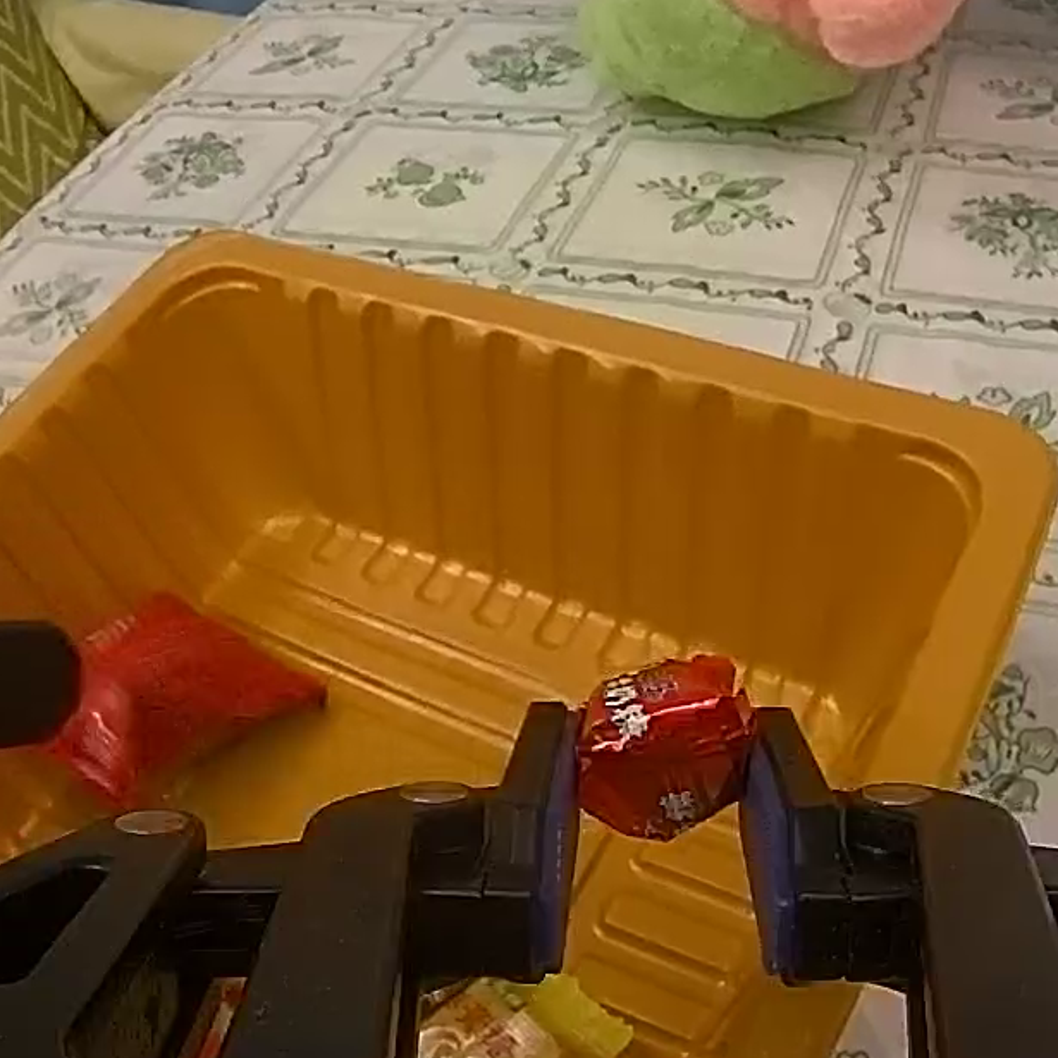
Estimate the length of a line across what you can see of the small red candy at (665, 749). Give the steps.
Actual span ≈ 2.0 cm
Edge pixels: (665, 659), (665, 842)
Span in pixels = 842 - 659 = 183 px
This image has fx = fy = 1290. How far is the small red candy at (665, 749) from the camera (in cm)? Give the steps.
Depth = focal length · actual span / span in pixels = 1290 · 2.0 / 183 = 14.1 cm
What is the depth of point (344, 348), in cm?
28.8
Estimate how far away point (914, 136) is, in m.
0.42
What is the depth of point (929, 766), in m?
0.18
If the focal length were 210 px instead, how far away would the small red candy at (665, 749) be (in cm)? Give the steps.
Depth = focal length · actual span / span in pixels = 210 · 2.0 / 183 = 2.3 cm
